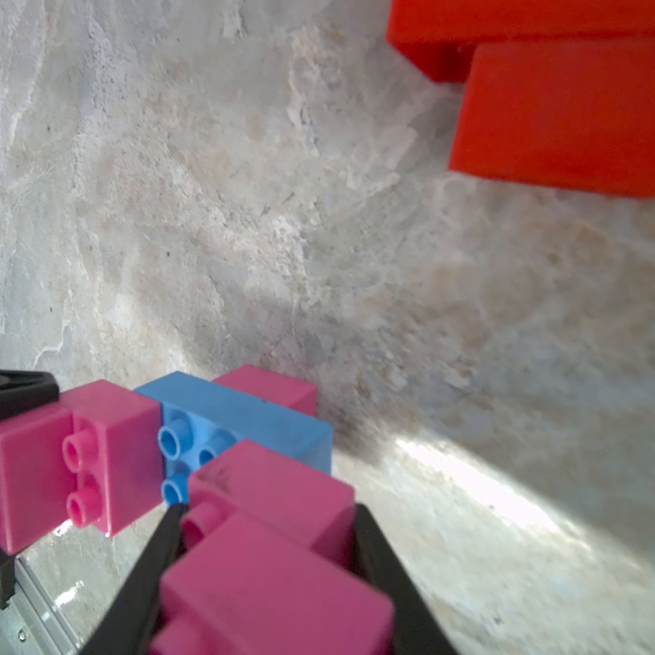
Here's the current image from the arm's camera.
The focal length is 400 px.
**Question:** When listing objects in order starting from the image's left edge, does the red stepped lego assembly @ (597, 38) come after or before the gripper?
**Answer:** after

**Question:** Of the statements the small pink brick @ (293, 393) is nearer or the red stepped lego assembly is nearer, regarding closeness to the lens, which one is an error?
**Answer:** the small pink brick is nearer

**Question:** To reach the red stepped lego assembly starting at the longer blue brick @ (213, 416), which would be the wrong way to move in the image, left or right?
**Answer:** left

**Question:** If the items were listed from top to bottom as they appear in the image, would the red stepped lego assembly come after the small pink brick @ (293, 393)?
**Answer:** no

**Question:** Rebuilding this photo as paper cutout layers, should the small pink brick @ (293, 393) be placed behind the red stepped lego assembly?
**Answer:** yes

